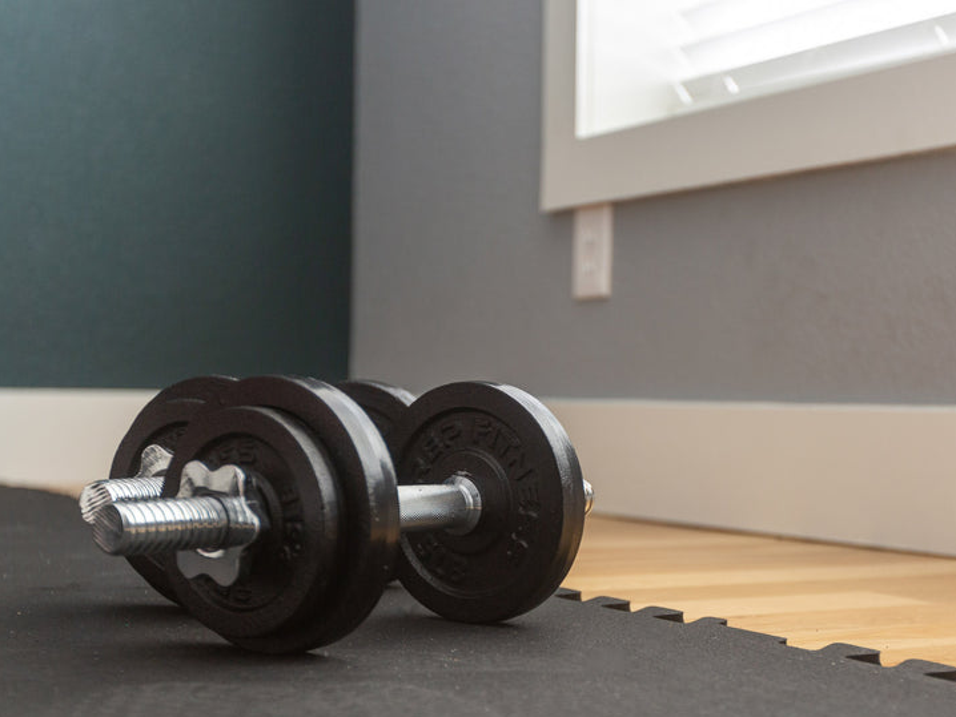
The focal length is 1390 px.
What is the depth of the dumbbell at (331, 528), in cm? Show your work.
Opposite edges: (81, 506), (591, 506)
Real span ≈ 31.3 cm
Span in the image = 591 − 81 = 510 px
Depth = focal length × real span / span in the image = 1390 × 31.3 / 510 = 85.3 cm
